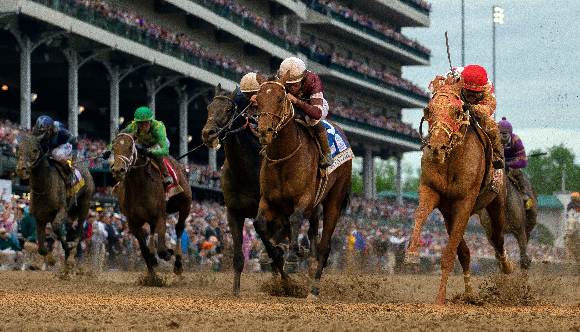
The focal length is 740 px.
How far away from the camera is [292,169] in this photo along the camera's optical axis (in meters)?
8.30

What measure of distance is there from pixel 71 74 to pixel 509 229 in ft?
66.3

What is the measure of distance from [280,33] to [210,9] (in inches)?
320

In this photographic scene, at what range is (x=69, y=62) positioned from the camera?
27.9m

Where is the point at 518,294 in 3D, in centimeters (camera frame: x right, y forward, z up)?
(294, 952, -165)

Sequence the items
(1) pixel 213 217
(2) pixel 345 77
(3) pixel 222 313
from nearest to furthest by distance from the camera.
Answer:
(3) pixel 222 313 < (1) pixel 213 217 < (2) pixel 345 77

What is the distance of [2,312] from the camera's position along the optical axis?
6711 millimetres

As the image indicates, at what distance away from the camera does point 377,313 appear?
22.1 ft

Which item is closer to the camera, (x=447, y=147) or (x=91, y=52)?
(x=447, y=147)

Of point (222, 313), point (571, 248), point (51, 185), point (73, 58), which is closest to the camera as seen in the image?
point (222, 313)

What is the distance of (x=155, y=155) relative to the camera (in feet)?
38.1

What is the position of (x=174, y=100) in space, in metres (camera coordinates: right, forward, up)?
(-5.90, 37.81, 3.33)

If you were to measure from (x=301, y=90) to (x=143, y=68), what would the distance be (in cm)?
2403

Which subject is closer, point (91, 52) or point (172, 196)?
point (172, 196)

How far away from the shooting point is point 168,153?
1182 centimetres

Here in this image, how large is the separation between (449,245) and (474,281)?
781 cm

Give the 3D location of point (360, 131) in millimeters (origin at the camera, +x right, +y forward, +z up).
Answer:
(4839, 50688, 2373)

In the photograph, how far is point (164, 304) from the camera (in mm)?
7484

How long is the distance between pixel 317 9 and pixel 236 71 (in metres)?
14.4

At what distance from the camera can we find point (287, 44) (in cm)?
4462

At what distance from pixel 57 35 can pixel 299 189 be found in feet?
66.2

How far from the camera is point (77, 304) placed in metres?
7.54

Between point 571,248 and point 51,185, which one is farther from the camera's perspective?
point 571,248
